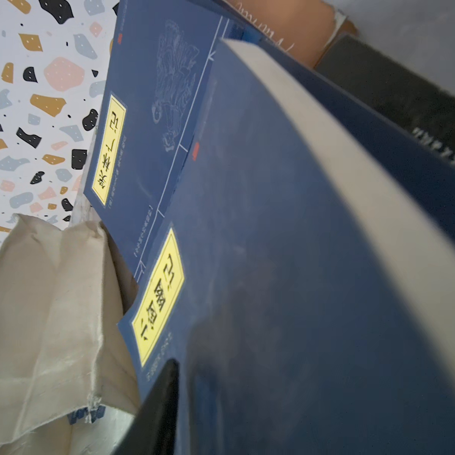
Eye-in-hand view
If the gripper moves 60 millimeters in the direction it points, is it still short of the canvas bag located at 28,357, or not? Yes.
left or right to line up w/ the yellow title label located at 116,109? Left.
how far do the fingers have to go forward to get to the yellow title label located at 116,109 About 17.6 centimeters.
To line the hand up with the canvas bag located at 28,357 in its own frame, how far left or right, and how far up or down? 18.7 centimeters left and 13.2 centimeters down.
